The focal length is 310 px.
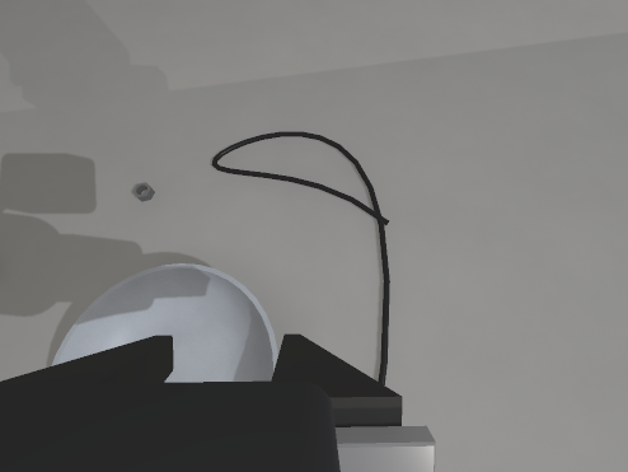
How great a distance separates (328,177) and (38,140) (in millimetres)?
262

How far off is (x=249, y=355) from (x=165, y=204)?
0.14m

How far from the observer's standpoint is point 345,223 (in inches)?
9.47

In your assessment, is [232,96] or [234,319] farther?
[232,96]

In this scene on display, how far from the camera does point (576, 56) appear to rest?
0.992 feet

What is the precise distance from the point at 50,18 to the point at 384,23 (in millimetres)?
367

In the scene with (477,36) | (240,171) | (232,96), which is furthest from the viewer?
(477,36)

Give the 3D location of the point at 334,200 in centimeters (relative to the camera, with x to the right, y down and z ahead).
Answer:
(1.7, -2.9, 24.9)

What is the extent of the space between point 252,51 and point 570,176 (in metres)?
0.31

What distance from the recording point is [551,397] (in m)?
0.19

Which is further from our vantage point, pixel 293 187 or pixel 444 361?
pixel 293 187

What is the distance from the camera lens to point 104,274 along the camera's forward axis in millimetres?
231

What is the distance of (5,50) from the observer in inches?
12.97

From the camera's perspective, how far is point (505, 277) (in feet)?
0.72

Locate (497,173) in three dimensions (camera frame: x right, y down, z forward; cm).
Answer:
(15.1, -5.1, 25.4)

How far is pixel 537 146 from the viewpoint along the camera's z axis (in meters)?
0.26

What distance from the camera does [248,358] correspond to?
0.648 feet

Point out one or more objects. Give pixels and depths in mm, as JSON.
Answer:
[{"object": "nut", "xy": [141, 188], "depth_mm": 255}]
